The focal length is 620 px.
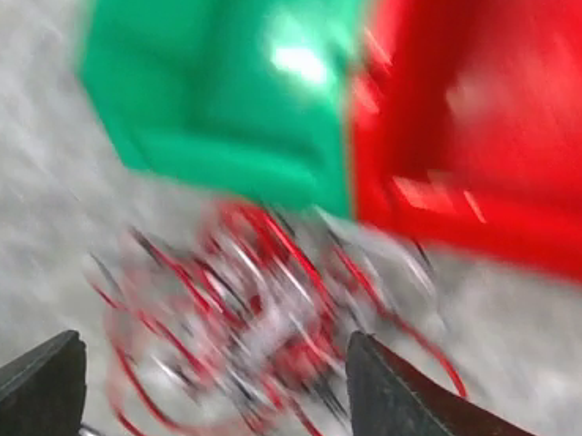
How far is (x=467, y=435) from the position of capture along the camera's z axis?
84 mm

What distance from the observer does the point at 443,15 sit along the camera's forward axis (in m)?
0.269

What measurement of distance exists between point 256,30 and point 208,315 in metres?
0.142

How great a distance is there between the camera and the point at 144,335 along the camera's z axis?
0.337 m

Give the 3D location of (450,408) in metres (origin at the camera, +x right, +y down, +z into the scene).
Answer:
(0.024, 0.029, 0.096)

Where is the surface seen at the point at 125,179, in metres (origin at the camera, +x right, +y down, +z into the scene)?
(-0.093, -0.022, 0.343)

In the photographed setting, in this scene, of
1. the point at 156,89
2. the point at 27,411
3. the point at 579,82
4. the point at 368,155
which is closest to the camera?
the point at 27,411

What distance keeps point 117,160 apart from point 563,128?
0.730 feet

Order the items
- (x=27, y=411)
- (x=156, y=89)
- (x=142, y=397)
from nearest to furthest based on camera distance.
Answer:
1. (x=27, y=411)
2. (x=156, y=89)
3. (x=142, y=397)

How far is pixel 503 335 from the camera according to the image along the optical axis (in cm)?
27.0

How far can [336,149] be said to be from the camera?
23.3 centimetres

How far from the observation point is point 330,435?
297 millimetres

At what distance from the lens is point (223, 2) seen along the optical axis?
1.048ft

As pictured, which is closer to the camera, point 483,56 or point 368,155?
point 368,155

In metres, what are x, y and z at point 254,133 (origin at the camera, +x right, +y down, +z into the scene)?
(-0.019, -0.041, 0.312)

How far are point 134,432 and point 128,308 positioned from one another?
7.1 cm

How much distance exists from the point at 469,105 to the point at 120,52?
5.98 inches

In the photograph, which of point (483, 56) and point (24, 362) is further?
point (483, 56)

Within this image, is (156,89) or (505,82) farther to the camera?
(156,89)

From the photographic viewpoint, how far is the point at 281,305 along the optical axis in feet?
0.843

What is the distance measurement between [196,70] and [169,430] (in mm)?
194

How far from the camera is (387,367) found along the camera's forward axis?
4.53 inches

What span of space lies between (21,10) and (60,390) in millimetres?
321
